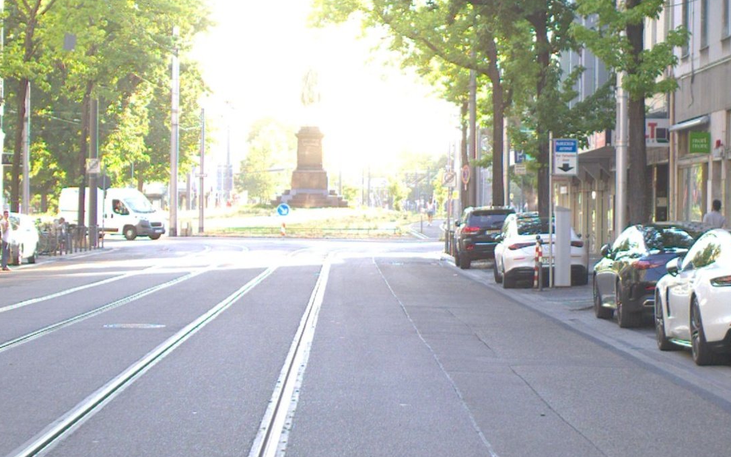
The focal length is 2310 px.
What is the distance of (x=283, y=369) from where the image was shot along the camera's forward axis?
69.8 feet

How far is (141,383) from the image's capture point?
19626mm

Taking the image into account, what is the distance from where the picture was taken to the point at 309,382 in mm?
20337

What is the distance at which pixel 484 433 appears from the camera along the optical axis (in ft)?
50.7

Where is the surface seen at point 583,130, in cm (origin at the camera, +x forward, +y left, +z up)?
(5452, -515, 231)

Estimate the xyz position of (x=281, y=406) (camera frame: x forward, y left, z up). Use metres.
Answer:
(17.52, 0.64, -1.34)

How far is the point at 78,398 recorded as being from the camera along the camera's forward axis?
1795cm

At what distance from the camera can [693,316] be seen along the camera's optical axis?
84.5 ft

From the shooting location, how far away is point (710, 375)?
21.8m

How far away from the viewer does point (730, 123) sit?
55.9 m

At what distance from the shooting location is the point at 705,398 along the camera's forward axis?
19199 mm
